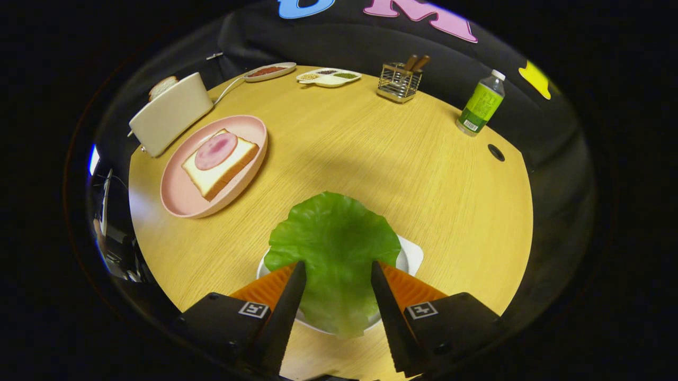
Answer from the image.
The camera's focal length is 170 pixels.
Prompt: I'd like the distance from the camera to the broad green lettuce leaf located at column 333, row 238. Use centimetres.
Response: around 15.4 cm

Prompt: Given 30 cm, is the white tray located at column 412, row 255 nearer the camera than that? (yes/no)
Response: yes

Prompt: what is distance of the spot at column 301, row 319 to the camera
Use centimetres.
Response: around 11.7 cm

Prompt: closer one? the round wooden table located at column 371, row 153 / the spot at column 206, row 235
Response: the spot at column 206, row 235

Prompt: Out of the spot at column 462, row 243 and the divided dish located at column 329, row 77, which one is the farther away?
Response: the divided dish located at column 329, row 77

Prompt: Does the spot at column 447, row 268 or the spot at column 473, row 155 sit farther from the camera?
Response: the spot at column 473, row 155

